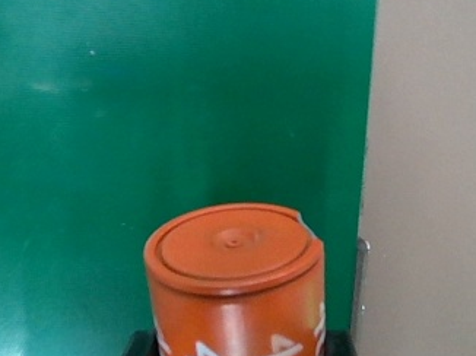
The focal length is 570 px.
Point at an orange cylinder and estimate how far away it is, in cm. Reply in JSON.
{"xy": [234, 269], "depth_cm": 13.1}
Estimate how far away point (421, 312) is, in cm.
33.4
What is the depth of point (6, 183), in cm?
20.4
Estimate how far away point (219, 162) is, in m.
0.220
